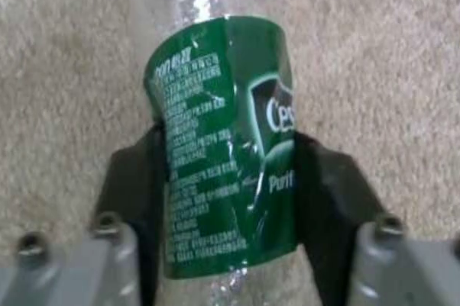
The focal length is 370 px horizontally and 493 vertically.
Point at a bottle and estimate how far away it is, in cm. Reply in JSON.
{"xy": [244, 130], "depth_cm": 11.7}
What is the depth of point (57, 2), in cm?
16.5
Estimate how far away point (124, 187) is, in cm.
10.1
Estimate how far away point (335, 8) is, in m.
0.181
